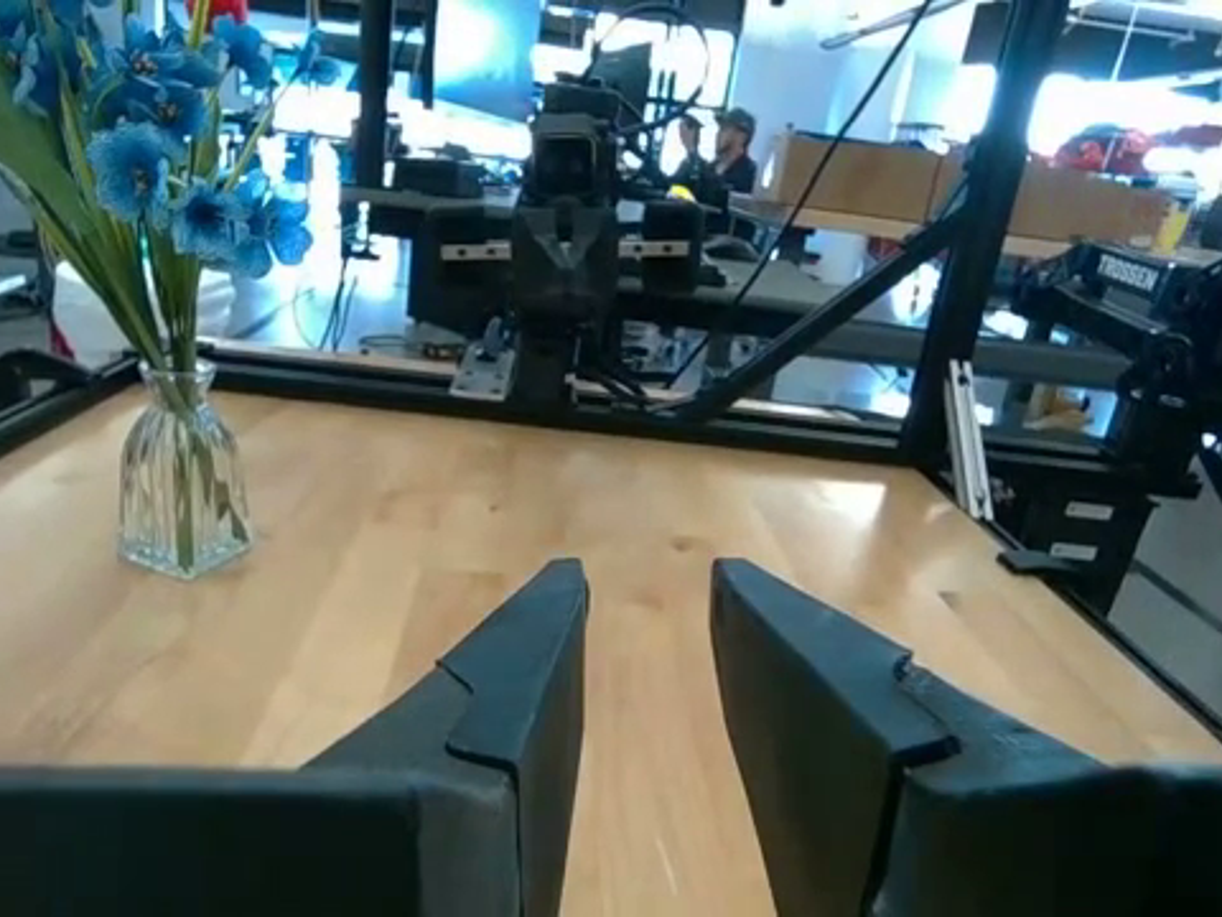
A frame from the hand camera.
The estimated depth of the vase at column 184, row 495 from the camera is 45.7 cm.
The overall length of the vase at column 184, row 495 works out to 11.3 cm.
